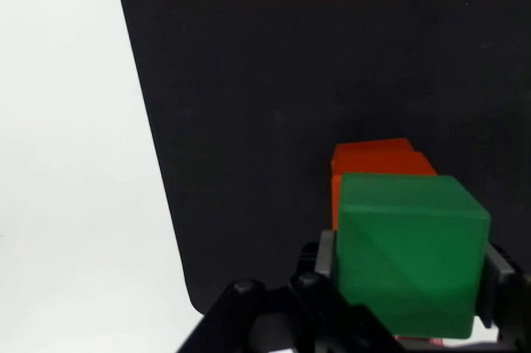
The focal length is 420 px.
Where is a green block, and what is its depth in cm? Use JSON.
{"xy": [410, 229], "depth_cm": 14.6}
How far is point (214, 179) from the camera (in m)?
0.325
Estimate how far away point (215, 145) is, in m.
0.315
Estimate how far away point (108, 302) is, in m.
0.382
